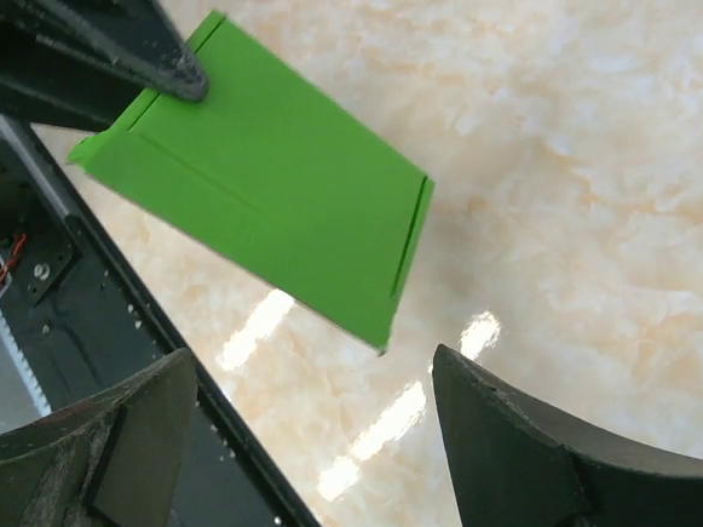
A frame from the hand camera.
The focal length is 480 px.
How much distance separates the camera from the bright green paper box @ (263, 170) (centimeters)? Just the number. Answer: 18.6
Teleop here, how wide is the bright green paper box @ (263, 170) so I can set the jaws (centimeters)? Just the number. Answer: 12.6
